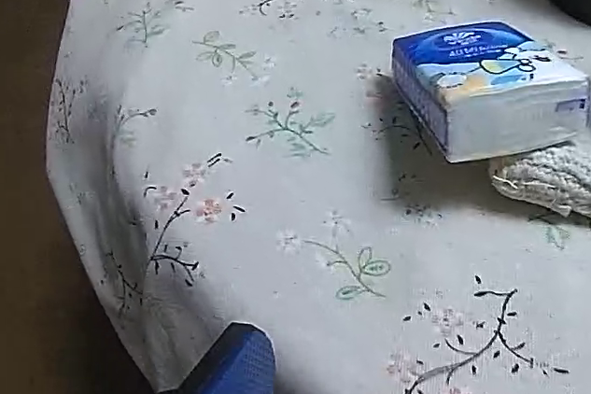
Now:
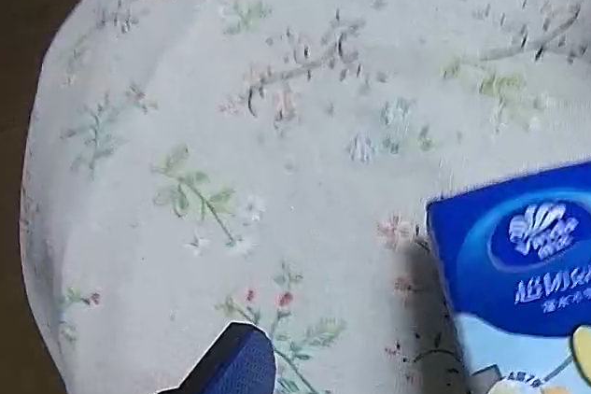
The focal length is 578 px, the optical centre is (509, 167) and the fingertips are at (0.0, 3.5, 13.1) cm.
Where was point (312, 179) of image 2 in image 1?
[308, 47]
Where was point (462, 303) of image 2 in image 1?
[419, 61]
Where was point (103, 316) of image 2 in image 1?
[159, 121]
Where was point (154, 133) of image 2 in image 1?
[192, 23]
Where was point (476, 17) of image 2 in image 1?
out of view
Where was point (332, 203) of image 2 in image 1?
[322, 58]
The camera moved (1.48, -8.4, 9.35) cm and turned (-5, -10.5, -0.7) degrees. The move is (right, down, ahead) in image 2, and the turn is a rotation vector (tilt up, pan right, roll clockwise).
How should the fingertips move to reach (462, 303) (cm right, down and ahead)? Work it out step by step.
Match in image 1: (419, 61)
Lens distortion: small
With the camera's turn undone = (419, 61) rotated by (5, 10.5, 0.7) degrees = (527, 9)
Disparity in y = 9 - 303 = -294 px
Pixels from centre = 9 - 167 = -158 px
Depth = (focal length * move down - pixels from centre * move ahead) / disparity = (578 * (-8.4) - (-158) * 9.35) / (-294) = (-4855.2 - (-1477.3)) / (-294) = -3377.9 / (-294) = 11.5 cm
Right of the camera = (x - centre x) * depth / focal length = (462 - 509) * 11.5 / 578 = -0.9 cm
Down from the camera = (y - centre y) * depth / focal length = (303 - 167) * 11.5 / 578 = 2.7 cm
From the fingertips = (right, down, depth) - fingertips = (-0.9, 2.7, 11.5) - (0.0, 3.5, 13.1) = (-0.9, -0.8, -1.6) cm
Would closing now pinch that exact spot? maybe
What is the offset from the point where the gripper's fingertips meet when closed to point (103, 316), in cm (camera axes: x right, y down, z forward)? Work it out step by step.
Match in image 1: (159, 121)
Lens distortion: too large to triangulate
Estimated depth ~ 13.6 cm
Right of the camera ~ -12.1 cm
Down from the camera ~ 4.4 cm
From the fingertips = (right, down, depth) - fingertips = (-12.1, 4.4, 13.6) - (0.0, 3.5, 13.1) = (-12.1, 0.9, 0.5) cm
Would closing now pinch that exact spot? no
